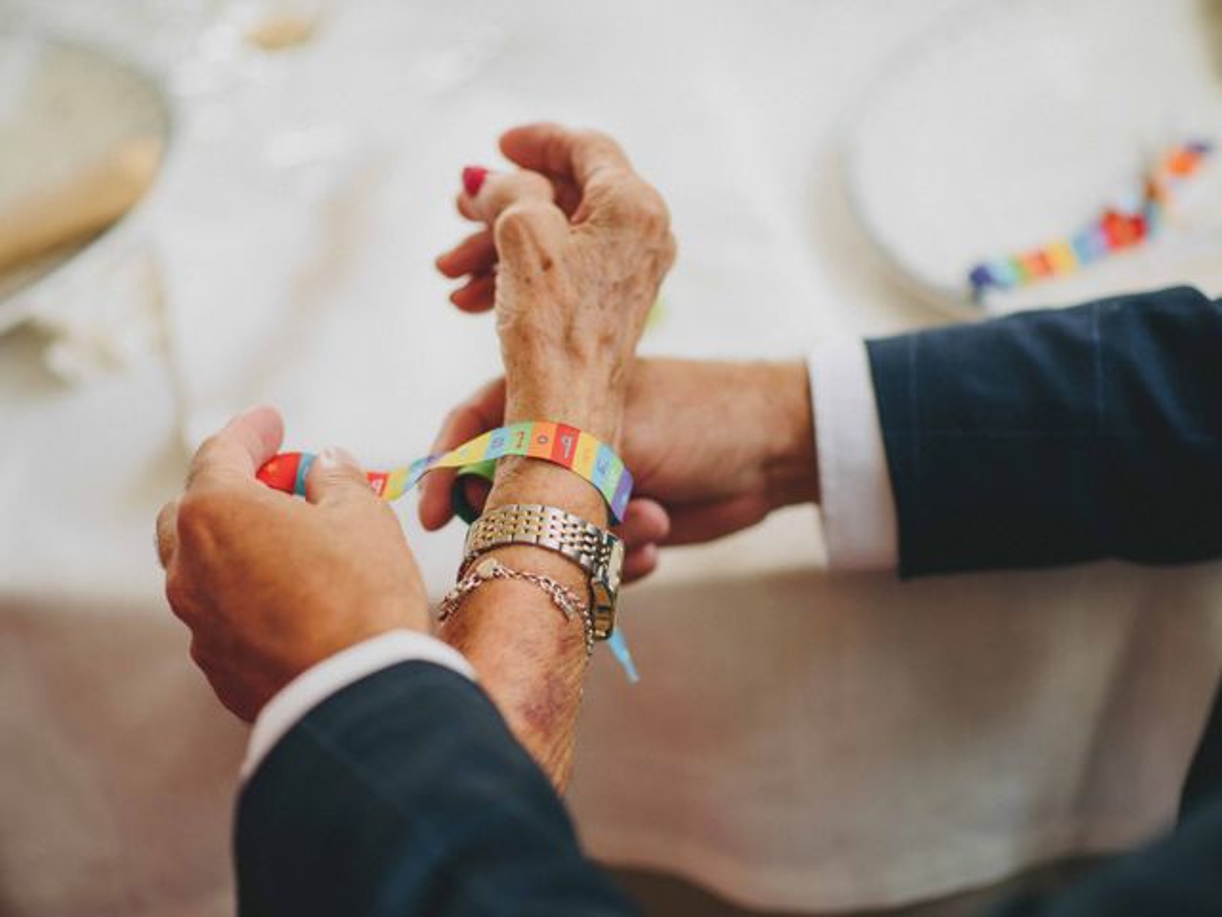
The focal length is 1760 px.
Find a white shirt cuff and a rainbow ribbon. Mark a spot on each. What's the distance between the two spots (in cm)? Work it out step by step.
White shirt cuff: pixel (338, 681), depth ≈ 60.1 cm
Rainbow ribbon: pixel (482, 463), depth ≈ 75.0 cm
Gap in the image plane ≈ 8.3 cm
Depth gap = 75.0 - 60.1 = 14.9 cm
Straight-line distance = sqrt(gap in the image plane^2 + depth gap^2) = sqrt(8.3^2 + 14.9^2) = 17.1 cm
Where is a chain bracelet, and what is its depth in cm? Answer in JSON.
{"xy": [535, 579], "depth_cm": 70.7}
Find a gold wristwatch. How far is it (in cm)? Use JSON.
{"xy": [560, 541], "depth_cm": 71.8}
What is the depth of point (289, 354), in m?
0.834
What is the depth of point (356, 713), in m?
0.595
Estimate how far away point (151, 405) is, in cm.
82.5
